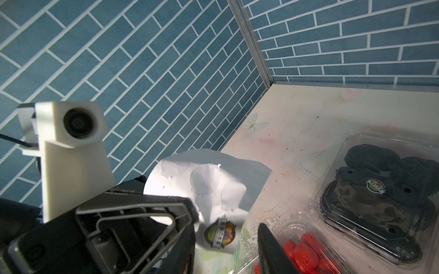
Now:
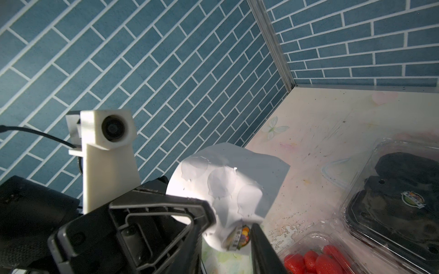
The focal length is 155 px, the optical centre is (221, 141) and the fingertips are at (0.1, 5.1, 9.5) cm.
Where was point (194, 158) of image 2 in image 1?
[175, 157]
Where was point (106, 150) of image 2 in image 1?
[70, 148]
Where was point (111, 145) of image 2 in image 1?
[76, 142]
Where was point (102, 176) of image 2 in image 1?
[66, 179]
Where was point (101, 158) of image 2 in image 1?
[64, 157]
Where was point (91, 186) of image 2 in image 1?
[53, 189]
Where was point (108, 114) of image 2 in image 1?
[72, 107]
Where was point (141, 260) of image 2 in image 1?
[117, 269]
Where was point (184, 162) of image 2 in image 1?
[165, 161]
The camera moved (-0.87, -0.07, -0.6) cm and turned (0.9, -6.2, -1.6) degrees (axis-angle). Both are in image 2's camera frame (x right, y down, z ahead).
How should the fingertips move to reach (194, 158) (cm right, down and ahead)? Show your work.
Same point in image 1: (175, 157)
Lens distortion: small
With the camera's turn undone = (175, 157) rotated by (-0.9, 6.2, 1.6) degrees = (192, 158)
Disparity in x = 192 - 194 = -2 px, too small to triangulate
Depth by eye ~ 11.1 cm
Right of the camera = (x - centre x) * depth / focal length = (194 - 221) * 11.1 / 155 = -1.9 cm
Down from the camera = (y - centre y) * depth / focal length = (158 - 141) * 11.1 / 155 = 1.2 cm
Offset = (right, down, depth) - fingertips = (-1.9, 1.2, 11.1) - (0.1, 5.1, 9.5) = (-2.0, -3.9, 1.6) cm
Between the fingers? no
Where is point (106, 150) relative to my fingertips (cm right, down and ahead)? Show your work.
Same point in image 1: (70, 148)
Lens distortion: small
With the camera's turn undone = (70, 148) rotated by (-0.9, 6.2, 1.6) degrees = (99, 146)
Disparity in x = 99 - 106 = -7 px, too small to triangulate
Depth by eye ~ 12.6 cm
Right of the camera = (x - centre x) * depth / focal length = (106 - 221) * 12.6 / 155 = -9.3 cm
Down from the camera = (y - centre y) * depth / focal length = (150 - 141) * 12.6 / 155 = 0.7 cm
Offset = (right, down, depth) - fingertips = (-9.3, 0.7, 12.6) - (0.1, 5.1, 9.5) = (-9.4, -4.4, 3.1) cm
Between the fingers? no
